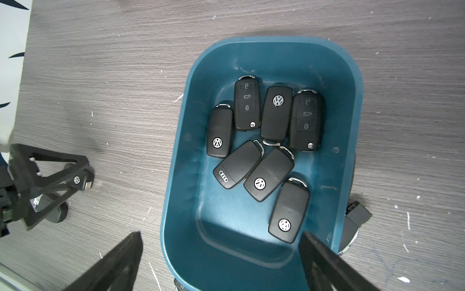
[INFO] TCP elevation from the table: 0.131 m.
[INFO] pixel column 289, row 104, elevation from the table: 0.023 m.
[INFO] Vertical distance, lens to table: 0.224 m.
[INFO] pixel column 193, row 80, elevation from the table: 0.068 m.
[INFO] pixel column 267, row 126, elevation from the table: 0.022 m.
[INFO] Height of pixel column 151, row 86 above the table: 0.000 m.
